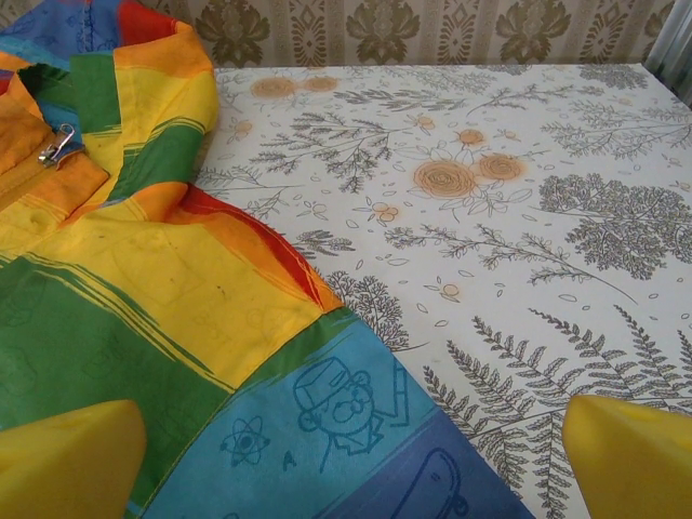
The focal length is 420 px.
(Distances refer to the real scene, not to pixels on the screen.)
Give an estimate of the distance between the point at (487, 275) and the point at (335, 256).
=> Approx. 3.2 in
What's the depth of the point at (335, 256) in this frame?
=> Approx. 9.2 in
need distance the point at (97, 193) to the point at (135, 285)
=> Approx. 4.4 in
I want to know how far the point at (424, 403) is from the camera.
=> Approx. 6.8 in
